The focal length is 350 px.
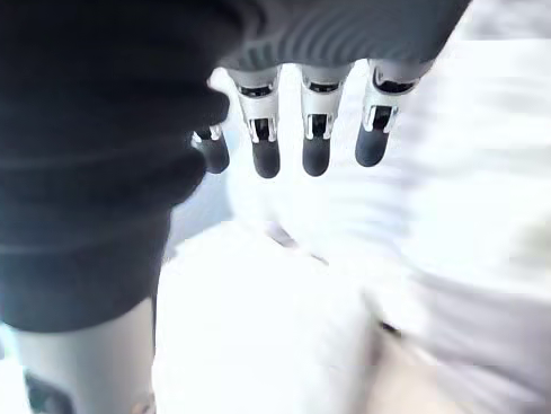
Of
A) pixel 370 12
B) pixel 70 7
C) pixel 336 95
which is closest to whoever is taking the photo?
pixel 70 7

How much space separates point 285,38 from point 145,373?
0.08m

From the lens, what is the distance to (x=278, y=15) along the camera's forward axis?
6.7cm

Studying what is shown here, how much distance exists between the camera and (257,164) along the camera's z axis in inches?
7.57

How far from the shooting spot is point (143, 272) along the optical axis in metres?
0.07

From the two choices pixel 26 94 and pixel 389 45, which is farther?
pixel 389 45

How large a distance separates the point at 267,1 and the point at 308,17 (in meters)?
0.01

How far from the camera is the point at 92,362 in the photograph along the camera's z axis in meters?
0.07

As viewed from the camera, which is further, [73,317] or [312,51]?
[312,51]

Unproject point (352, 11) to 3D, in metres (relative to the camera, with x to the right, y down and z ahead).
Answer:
(0.015, -0.039, 0.072)

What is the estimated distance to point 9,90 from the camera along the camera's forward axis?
44mm

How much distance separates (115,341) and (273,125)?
0.421 ft

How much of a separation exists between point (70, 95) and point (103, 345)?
44 millimetres

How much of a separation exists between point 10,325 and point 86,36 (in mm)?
49

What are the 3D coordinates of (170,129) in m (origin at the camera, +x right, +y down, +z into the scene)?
(-0.017, -0.013, 0.059)

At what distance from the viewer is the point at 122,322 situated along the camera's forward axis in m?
0.07

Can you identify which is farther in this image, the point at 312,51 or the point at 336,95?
the point at 336,95

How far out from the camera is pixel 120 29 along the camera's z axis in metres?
0.05

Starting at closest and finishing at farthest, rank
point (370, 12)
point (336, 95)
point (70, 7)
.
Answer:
1. point (70, 7)
2. point (370, 12)
3. point (336, 95)

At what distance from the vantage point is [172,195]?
63 mm

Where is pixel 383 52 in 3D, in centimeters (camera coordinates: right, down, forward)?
(2.7, -3.9, 9.1)

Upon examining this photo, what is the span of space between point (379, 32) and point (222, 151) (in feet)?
0.33

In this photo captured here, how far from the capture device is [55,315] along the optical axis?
60 millimetres
